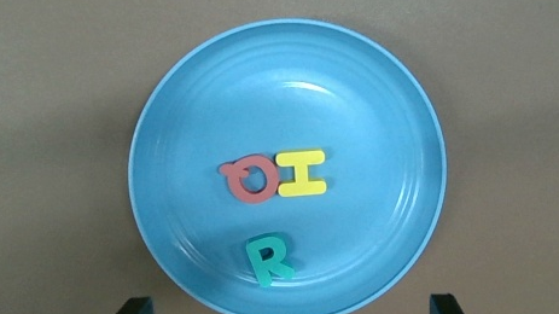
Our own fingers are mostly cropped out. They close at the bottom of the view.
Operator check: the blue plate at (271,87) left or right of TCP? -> left
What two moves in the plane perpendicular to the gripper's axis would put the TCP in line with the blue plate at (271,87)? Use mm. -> left 21 millimeters, then up 71 millimeters
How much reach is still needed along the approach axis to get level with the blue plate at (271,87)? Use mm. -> about 145 millimeters
